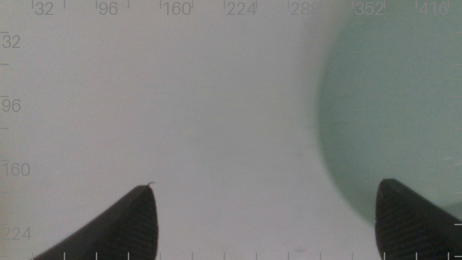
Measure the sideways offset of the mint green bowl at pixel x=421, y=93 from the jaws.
Looks like 10.7 cm to the right.
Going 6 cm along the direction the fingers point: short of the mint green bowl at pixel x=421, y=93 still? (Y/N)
Y
